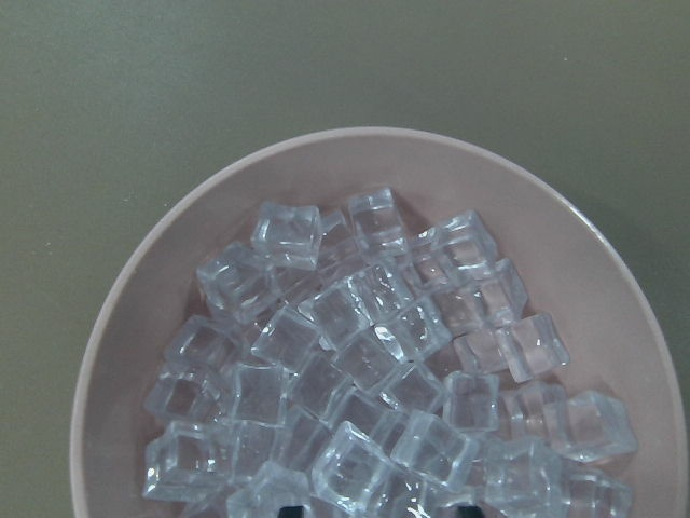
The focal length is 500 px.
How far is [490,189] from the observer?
0.203 metres

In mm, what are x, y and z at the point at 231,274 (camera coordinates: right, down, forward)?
(-45, 5, 200)

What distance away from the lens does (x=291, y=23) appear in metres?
0.312

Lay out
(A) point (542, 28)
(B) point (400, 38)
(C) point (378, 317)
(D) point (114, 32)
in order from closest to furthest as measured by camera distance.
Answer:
1. (C) point (378, 317)
2. (D) point (114, 32)
3. (B) point (400, 38)
4. (A) point (542, 28)

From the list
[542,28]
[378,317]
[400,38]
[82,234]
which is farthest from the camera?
[542,28]

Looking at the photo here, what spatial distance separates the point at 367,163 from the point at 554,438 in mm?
134

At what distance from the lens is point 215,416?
190 millimetres

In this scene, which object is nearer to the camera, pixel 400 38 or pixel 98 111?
pixel 98 111

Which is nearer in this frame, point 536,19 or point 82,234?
point 82,234

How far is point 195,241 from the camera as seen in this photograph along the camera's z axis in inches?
7.28

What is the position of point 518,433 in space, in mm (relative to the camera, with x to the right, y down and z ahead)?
(74, 73, 214)

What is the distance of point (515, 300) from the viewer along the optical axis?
0.728ft

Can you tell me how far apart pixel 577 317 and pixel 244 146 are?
19.2 centimetres

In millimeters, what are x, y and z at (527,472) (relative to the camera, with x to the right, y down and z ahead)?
(70, 81, 193)

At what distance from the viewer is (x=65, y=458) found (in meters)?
0.225

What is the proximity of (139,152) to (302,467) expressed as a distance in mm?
185

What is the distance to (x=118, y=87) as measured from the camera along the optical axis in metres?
0.280

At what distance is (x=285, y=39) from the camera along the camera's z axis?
12.12 inches

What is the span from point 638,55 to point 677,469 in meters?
0.295

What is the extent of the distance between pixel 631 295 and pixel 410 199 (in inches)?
3.70

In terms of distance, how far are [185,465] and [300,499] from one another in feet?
0.141

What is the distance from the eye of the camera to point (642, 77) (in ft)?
1.142

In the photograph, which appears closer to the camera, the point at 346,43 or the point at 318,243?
the point at 318,243
